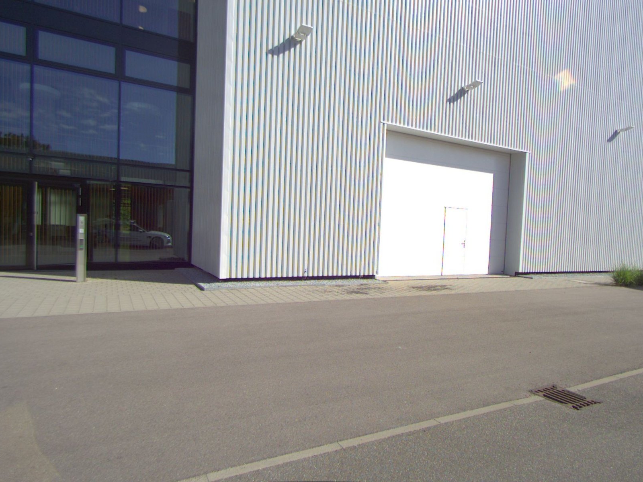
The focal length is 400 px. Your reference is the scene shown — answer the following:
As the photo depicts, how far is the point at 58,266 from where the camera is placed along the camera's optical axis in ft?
36.3

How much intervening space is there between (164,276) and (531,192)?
42.7 feet

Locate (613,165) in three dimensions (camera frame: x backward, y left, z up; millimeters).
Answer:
(-17443, -12812, 3179)

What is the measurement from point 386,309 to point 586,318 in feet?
12.9

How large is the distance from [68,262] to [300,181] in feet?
23.1

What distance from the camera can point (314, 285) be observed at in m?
9.62

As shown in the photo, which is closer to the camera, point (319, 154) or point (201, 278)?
point (201, 278)

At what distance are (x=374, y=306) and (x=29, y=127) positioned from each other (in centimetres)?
1007

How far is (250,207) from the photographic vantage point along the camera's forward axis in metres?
9.62

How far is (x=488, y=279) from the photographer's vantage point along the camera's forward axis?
12.4 m

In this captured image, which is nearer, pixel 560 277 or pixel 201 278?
pixel 201 278

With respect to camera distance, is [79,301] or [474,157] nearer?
[79,301]

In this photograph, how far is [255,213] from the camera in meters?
9.72

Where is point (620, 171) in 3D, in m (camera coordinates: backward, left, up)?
(-17.75, -13.35, 2.98)

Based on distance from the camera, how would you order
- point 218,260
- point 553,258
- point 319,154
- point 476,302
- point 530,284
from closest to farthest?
point 476,302, point 218,260, point 319,154, point 530,284, point 553,258

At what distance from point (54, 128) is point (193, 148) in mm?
3632

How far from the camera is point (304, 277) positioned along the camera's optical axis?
10.4 meters

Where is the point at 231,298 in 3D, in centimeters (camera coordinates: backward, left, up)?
(-767, 175, -107)

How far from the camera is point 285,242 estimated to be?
33.3 feet

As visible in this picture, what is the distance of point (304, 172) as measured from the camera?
10277mm

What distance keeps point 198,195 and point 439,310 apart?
7479 millimetres

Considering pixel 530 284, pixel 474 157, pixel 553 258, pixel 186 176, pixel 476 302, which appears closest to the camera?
pixel 476 302

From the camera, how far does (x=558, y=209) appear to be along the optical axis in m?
15.7
